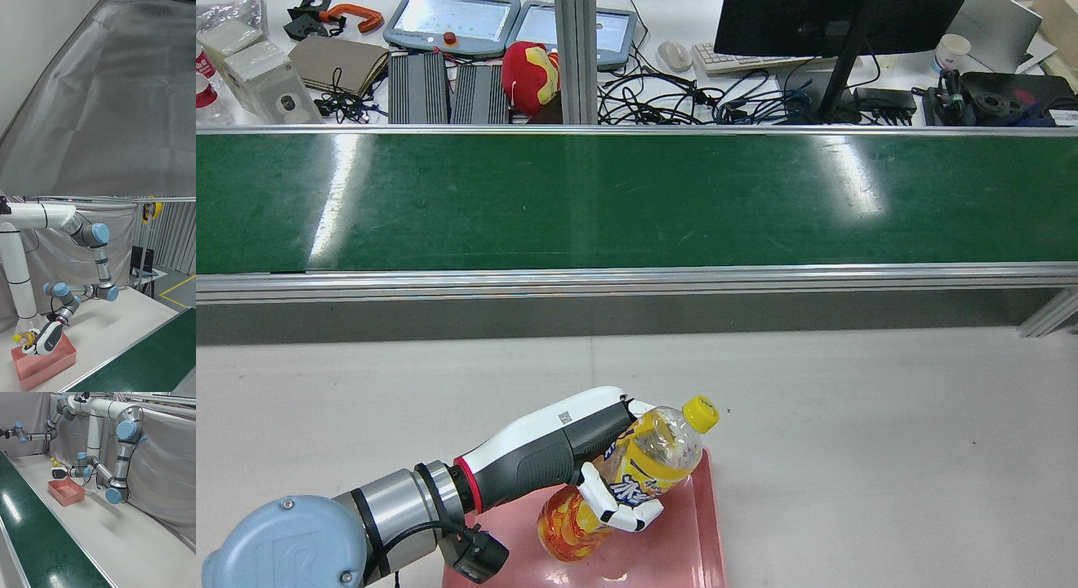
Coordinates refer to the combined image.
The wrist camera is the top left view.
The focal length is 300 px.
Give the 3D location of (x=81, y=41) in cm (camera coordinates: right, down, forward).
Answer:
(-4.5, -15.6, 82.8)

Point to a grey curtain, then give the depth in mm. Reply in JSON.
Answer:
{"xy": [177, 82], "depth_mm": 770}

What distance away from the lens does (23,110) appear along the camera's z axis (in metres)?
0.61

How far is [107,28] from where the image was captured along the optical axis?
36.81 inches

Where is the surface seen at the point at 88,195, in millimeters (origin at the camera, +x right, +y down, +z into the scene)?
(-16, 161, 516)

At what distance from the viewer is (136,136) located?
624mm

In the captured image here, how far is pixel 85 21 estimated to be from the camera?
2.933ft

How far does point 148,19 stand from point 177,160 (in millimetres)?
578

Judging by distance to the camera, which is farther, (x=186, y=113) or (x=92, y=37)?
(x=92, y=37)

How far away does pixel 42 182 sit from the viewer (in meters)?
0.52

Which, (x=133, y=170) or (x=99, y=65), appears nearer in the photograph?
(x=133, y=170)

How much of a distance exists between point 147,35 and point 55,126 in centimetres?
47.5

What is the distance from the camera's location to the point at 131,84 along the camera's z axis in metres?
0.75

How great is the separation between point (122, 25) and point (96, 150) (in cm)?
51.1

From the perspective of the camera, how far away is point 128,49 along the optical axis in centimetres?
86.6

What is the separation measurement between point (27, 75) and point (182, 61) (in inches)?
17.54

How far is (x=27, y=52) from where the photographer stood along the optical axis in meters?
0.59

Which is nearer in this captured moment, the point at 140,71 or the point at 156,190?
the point at 156,190
